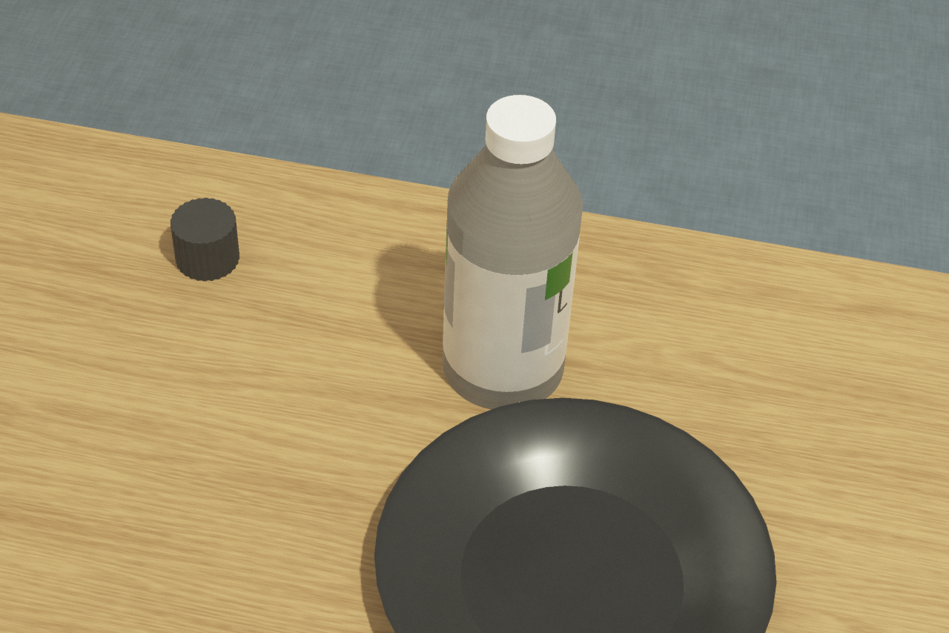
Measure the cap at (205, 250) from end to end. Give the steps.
Real size ~ 4.3 cm
Edge pixels: (200, 198), (209, 280)
Apparent size = sqrt((209 - 200)**2 + (280 - 198)**2) = 82 px
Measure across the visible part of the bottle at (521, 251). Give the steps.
Real size ~ 6.0 cm
Edge pixels: (445, 249), (576, 254)
Apparent size = sqrt((576 - 445)**2 + (254 - 249)**2) = 131 px
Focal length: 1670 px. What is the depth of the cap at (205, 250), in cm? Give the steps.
Depth = focal length * real size / apparent size = 1670 * 4.3 / 82 = 87.6 cm
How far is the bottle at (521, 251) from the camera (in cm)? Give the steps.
Depth = focal length * real size / apparent size = 1670 * 6.0 / 131 = 76.5 cm
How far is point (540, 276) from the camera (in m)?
0.751
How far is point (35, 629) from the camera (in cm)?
73.0
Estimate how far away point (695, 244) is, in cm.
90.0
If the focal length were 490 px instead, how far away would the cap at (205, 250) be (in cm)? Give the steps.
Depth = focal length * real size / apparent size = 490 * 4.3 / 82 = 25.7 cm
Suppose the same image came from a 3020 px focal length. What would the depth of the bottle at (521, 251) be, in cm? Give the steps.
Depth = focal length * real size / apparent size = 3020 * 6.0 / 131 = 138.3 cm
